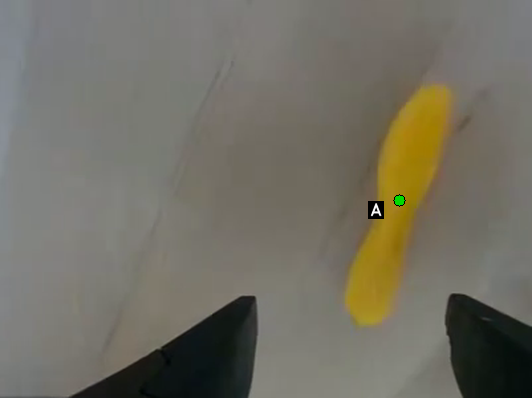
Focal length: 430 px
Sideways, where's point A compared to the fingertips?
19mm right
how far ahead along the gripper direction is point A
roughly 27mm
